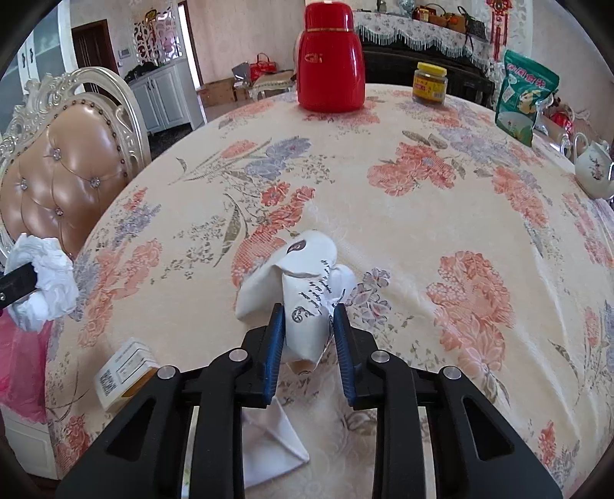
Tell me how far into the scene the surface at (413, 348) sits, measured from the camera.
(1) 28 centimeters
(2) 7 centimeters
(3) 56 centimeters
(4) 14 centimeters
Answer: (4)
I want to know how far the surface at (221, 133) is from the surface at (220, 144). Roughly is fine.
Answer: 6 centimeters
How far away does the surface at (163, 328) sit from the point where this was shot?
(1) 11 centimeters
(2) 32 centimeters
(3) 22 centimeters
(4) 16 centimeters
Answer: (4)
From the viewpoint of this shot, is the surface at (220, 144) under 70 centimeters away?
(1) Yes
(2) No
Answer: (1)
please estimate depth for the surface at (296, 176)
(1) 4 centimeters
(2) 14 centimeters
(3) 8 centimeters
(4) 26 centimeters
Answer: (4)
